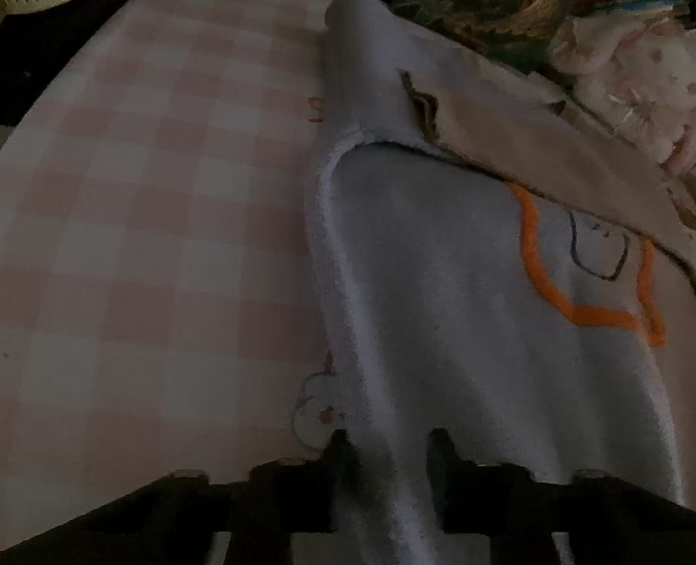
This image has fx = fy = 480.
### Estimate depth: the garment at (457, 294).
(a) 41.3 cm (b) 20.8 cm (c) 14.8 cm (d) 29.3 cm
(b) 20.8 cm

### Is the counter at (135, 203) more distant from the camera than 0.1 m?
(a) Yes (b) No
(a) Yes

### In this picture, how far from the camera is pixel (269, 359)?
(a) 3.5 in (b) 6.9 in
(b) 6.9 in

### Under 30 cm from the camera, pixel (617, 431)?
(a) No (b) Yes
(b) Yes

